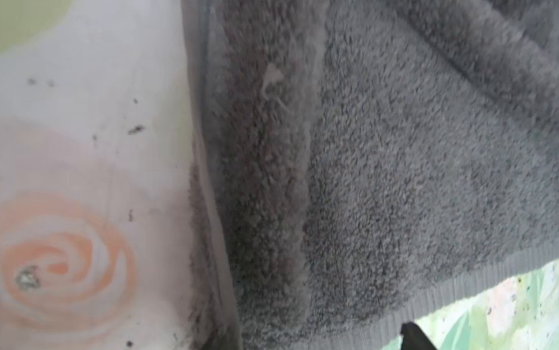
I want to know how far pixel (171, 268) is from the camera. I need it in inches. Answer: 4.6
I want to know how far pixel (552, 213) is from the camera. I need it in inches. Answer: 6.6
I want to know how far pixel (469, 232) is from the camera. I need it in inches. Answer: 6.0
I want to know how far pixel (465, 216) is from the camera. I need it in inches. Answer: 5.8
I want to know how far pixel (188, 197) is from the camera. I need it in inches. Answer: 4.6
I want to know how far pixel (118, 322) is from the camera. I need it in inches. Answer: 4.5
